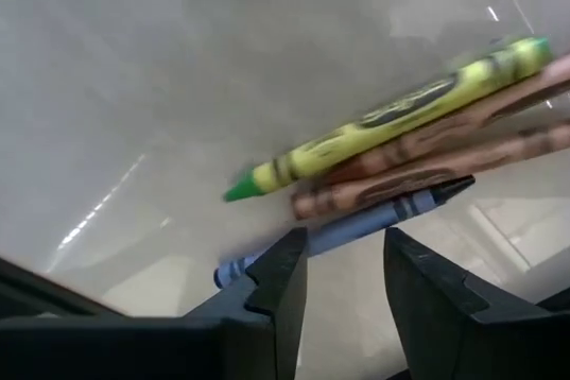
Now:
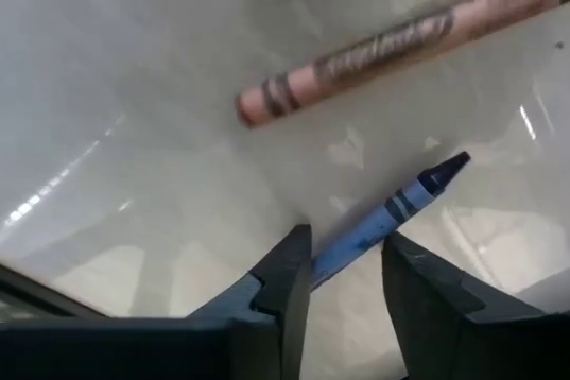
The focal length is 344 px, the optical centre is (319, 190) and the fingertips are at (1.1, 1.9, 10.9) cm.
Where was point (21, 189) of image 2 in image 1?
[72, 216]
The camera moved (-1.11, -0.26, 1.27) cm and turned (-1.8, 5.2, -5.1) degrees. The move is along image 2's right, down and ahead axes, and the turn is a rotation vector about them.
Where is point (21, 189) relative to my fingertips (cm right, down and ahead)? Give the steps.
In image 1: (72, 216)
Lens distortion: small
With the camera's turn undone = (72, 216) rotated by (1.8, -5.2, 5.1) degrees = (21, 182)
Shift in y = 182 − 189 = -7 px, too small to triangulate
Depth by eye ≈ 9.7 cm
Right of the camera = (x − centre x) × depth / focal length = (21 − 319) × 9.7 / 344 = -8.4 cm
Down from the camera = (y − centre y) × depth / focal length = (189 − 190) × 9.7 / 344 = 0.0 cm
From the fingertips = (right, down, depth) − fingertips = (-8.4, 0.0, 9.7) − (1.1, 1.9, 10.9) = (-9.5, -1.9, -1.2) cm
Would the fingertips close on that exact spot? no
